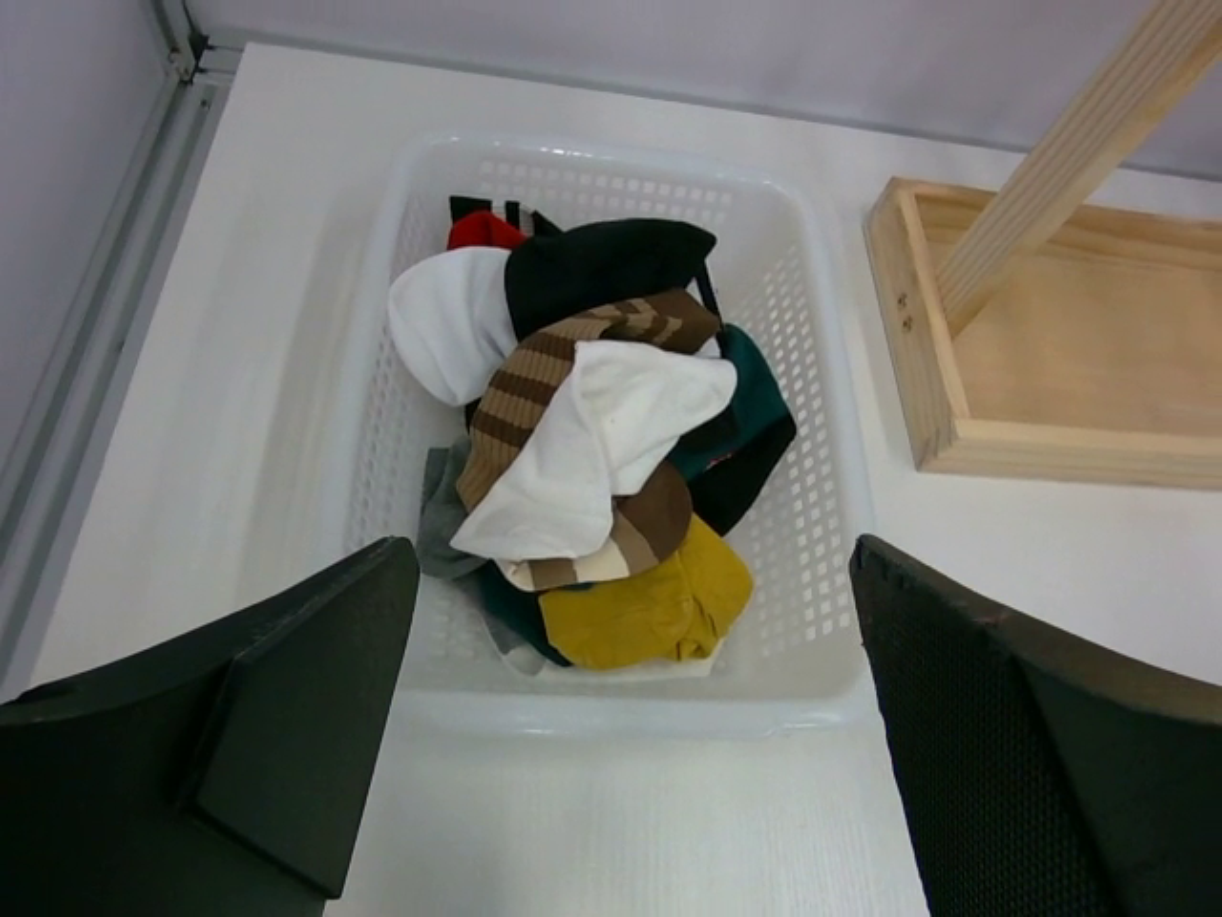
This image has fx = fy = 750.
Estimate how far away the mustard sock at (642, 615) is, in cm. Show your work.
Physical size ≈ 10.8 cm
Edge pixels: (565, 656), (743, 564)
Apparent size = √((743 − 565)² + (656 − 564)²) = 200 px
Depth = focal length × physical size / apparent size = 750 × 10.8 / 200 = 40.5 cm
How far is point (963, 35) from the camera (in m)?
0.643
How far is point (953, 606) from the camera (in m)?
0.104
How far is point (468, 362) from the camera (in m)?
0.427
